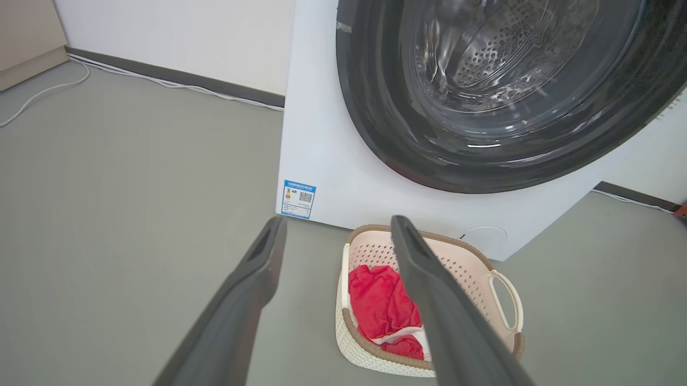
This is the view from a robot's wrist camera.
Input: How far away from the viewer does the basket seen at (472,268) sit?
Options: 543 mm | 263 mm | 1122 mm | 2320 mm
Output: 543 mm
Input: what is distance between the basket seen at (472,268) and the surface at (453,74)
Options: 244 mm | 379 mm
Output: 379 mm
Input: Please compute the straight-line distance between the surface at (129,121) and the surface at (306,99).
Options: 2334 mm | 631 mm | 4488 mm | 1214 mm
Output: 631 mm
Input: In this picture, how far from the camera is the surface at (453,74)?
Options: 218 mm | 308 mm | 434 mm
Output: 434 mm
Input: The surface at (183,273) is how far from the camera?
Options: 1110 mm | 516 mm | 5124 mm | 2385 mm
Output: 516 mm
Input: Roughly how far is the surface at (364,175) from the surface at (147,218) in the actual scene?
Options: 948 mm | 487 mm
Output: 487 mm
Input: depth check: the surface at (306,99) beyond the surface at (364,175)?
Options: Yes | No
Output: No
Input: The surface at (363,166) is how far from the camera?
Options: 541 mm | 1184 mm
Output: 541 mm
